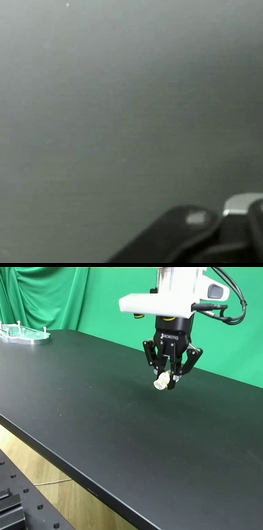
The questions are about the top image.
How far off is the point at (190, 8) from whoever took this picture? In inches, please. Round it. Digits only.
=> 8
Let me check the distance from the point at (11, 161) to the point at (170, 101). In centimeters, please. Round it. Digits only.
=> 9
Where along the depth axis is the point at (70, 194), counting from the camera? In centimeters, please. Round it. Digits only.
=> 26
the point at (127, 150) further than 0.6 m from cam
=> nope
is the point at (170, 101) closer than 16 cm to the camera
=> nope
